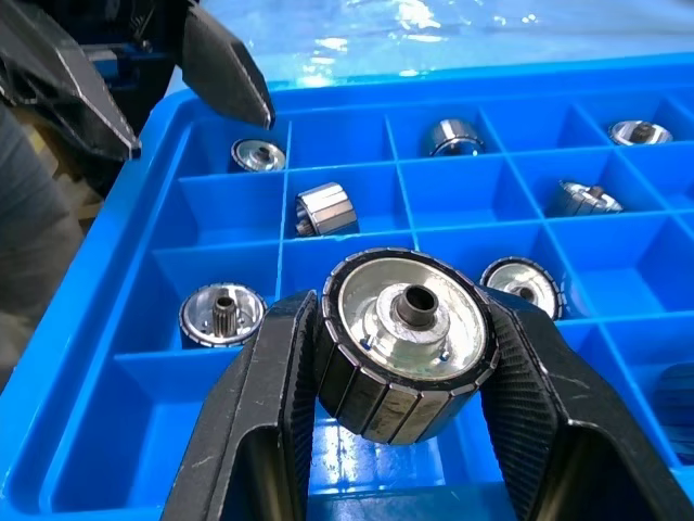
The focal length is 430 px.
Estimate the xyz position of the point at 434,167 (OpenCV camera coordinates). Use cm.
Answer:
(4.5, -4.4, 20.6)

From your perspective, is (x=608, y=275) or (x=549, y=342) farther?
(x=608, y=275)

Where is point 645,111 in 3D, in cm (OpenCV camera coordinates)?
(17.2, -8.4, 23.9)

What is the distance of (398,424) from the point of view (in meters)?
0.079

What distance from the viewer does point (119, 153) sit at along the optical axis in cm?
10.6

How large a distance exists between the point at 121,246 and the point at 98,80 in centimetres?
6.8

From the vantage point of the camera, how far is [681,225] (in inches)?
6.90

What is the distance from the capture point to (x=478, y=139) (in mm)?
220

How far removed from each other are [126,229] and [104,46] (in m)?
0.065

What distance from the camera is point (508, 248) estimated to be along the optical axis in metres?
0.183

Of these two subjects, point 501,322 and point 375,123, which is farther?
point 375,123

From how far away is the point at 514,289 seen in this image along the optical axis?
16.6 cm

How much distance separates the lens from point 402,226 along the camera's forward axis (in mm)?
196

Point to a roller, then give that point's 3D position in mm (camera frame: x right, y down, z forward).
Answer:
(406,341), at (12, 14, 76)

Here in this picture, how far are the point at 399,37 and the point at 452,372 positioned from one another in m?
0.422

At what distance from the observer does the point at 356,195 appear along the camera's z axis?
0.696 ft

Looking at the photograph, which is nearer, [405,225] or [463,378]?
[463,378]

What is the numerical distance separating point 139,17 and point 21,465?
14.3 centimetres
